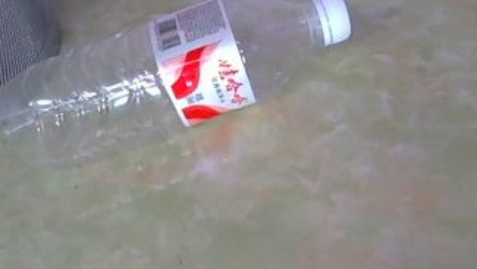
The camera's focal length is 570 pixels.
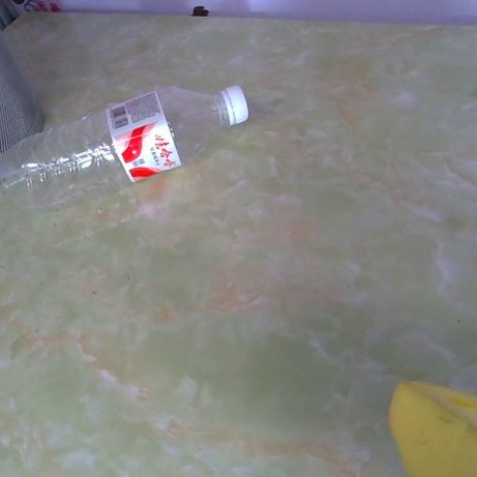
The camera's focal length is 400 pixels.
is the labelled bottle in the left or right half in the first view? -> left
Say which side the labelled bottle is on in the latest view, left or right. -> left
